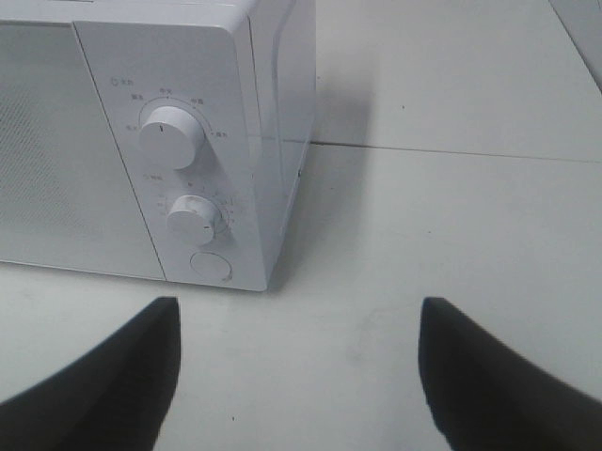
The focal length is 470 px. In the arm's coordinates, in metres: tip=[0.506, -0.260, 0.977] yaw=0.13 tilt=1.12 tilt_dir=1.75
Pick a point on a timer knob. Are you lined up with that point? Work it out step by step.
Timer knob: pixel (193, 218)
Going straight down, the gripper lands: below the picture
Error right in the picture ≈ -0.085 m
Error up in the picture ≈ 0.163 m
Picture right, in the arm's axes = (cos(yaw), sin(yaw)) = (cos(0.13), sin(0.13)) = (0.992, 0.130)
Picture up, in the arm's axes = (-sin(yaw), cos(yaw)) = (-0.130, 0.992)
Move = error right × picture right + error up × picture up = -0.085 × (0.992, 0.130) + 0.163 × (-0.130, 0.992) = (-0.106, 0.151) m
New position = tip + move = (0.506, -0.260) + (-0.106, 0.151) = (0.400, -0.109) m
Length of the move = √((-0.106)² + 0.151²) = 0.184 m
Lined up (within 0.02 m)? 0.184 ≥ 0.02, so no
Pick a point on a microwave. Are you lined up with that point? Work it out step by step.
Microwave: pixel (157, 116)
Going straight down, the gripper lands: below the picture
Error right in the picture ≈ -0.090 m
Error up in the picture ≈ 0.176 m
Picture right, in the arm's axes = (cos(yaw), sin(yaw)) = (cos(0.13), sin(0.13)) = (0.992, 0.130)
Picture up, in the arm's axes = (-sin(yaw), cos(yaw)) = (-0.130, 0.992)
Move = error right × picture right + error up × picture up = -0.090 × (0.992, 0.130) + 0.176 × (-0.130, 0.992) = (-0.112, 0.163) m
New position = tip + move = (0.506, -0.260) + (-0.112, 0.163) = (0.394, -0.097) m
Length of the move = √((-0.112)² + 0.163²) = 0.198 m
Lined up (within 0.02 m)? 0.198 ≥ 0.02, so no
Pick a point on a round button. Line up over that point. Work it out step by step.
Round button: pixel (172, 136)
Going straight down, the gripper lands: below the picture
Error right in the picture ≈ -0.081 m
Error up in the picture ≈ 0.168 m
Picture right, in the arm's axes = (cos(yaw), sin(yaw)) = (cos(0.13), sin(0.13)) = (0.992, 0.130)
Picture up, in the arm's axes = (-sin(yaw), cos(yaw)) = (-0.130, 0.992)
Move = error right × picture right + error up × picture up = -0.081 × (0.992, 0.130) + 0.168 × (-0.130, 0.992) = (-0.102, 0.156) m
New position = tip + move = (0.506, -0.260) + (-0.102, 0.156) = (0.404, -0.104) m
Length of the move = √((-0.102)² + 0.156²) = 0.186 m
Lined up already (within 0.02 m)? 0.186 ≥ 0.02, so no
